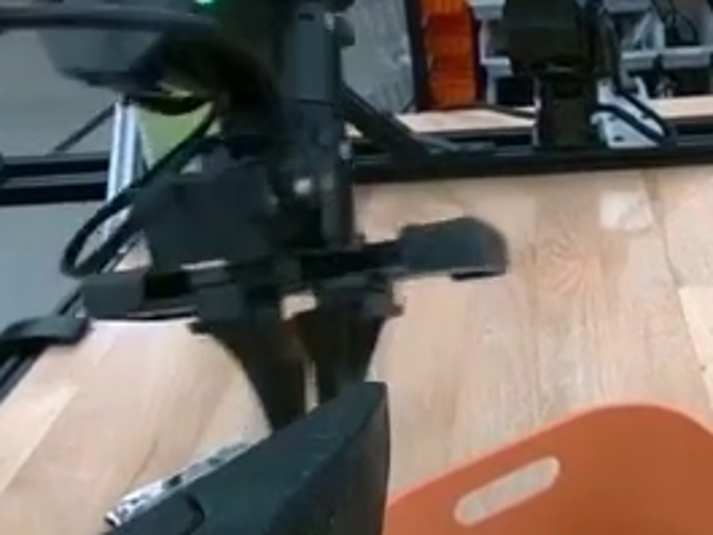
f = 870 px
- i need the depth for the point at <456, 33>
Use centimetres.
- roughly 252.0 centimetres
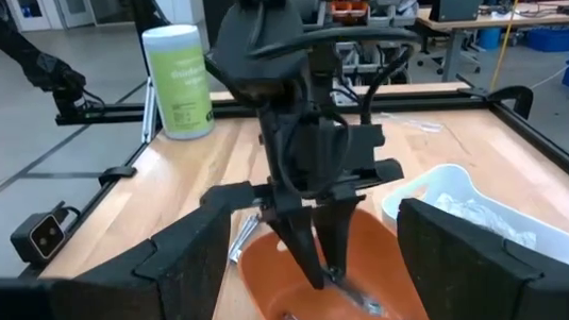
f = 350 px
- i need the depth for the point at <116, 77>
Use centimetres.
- roughly 352.3 centimetres
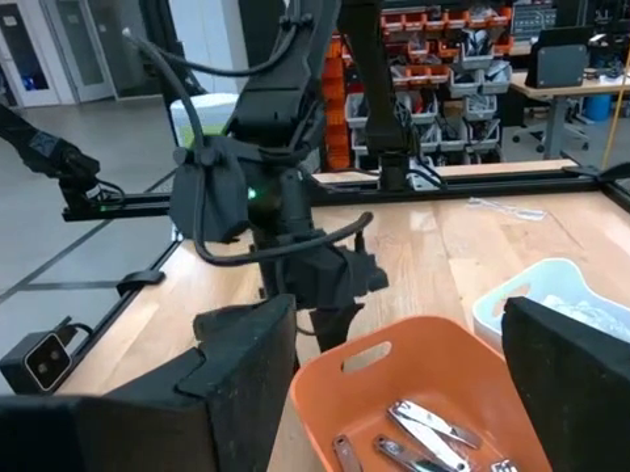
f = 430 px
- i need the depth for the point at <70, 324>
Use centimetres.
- roughly 47.8 centimetres
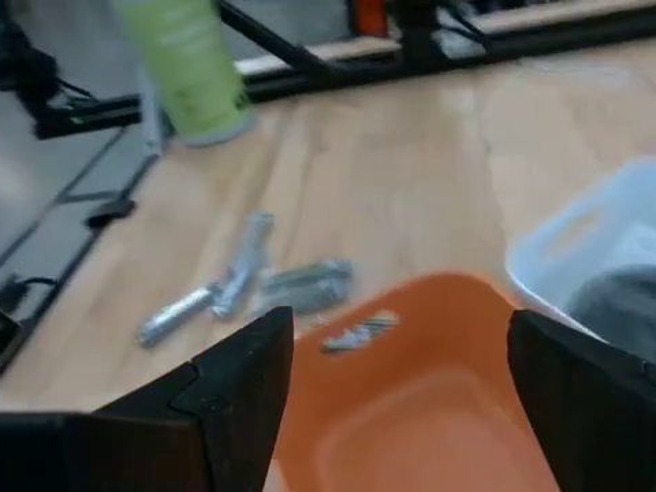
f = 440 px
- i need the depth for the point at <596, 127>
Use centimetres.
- roughly 41.8 centimetres
